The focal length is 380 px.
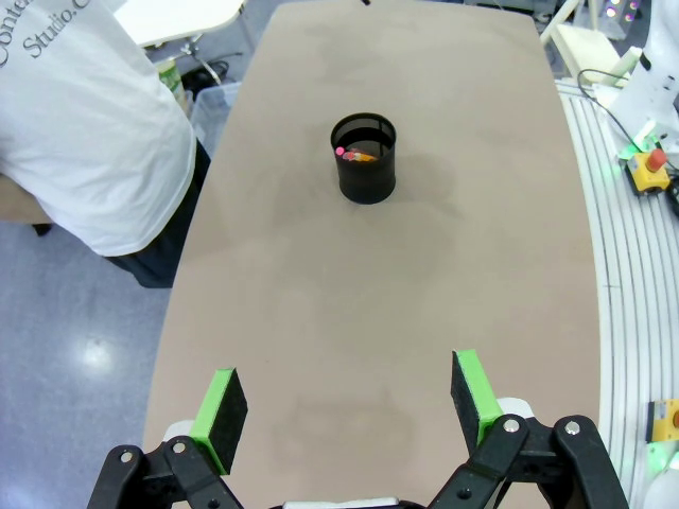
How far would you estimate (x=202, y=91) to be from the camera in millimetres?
1756

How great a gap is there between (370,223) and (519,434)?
450 mm

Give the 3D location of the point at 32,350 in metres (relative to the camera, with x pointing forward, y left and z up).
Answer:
(1.535, 1.649, -0.466)

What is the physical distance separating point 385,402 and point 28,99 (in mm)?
616

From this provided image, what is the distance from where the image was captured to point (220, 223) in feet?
1.818

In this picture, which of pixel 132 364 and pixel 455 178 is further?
pixel 132 364

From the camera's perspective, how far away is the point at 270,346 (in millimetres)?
478

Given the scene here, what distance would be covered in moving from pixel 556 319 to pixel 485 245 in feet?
0.461

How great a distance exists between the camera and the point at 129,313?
5.098 ft

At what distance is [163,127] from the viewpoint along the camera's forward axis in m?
0.612

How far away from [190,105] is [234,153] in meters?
1.487

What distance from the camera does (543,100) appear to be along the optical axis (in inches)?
23.11

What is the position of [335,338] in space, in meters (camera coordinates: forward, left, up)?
(0.474, 0.008, -0.095)

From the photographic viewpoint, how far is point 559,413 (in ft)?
1.328

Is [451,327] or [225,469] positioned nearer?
[225,469]

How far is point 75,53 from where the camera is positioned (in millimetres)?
392

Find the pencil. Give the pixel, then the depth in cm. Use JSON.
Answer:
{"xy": [361, 156], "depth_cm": 44.4}

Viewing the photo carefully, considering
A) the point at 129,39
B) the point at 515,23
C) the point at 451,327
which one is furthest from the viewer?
the point at 515,23
